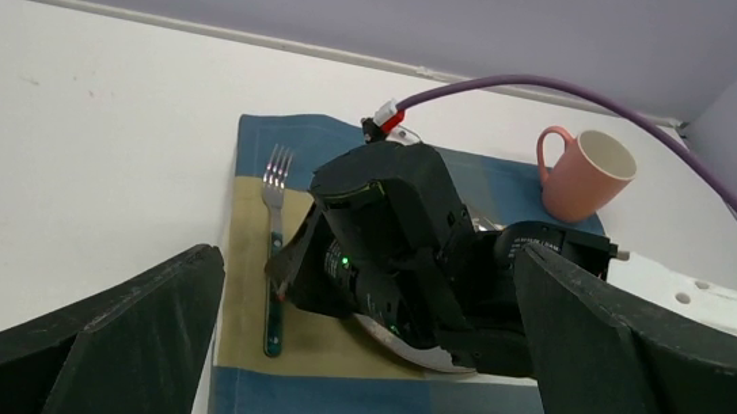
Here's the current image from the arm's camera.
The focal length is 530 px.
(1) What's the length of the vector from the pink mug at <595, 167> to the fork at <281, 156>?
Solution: The segment joining the pink mug at <595, 167> and the fork at <281, 156> has a length of 0.346 meters.
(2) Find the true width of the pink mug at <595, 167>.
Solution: From the image, the width of the pink mug at <595, 167> is estimated at 0.110 meters.
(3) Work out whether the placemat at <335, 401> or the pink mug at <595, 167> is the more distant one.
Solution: Comparing the pink mug at <595, 167> and the placemat at <335, 401>, the more distant object is the pink mug.
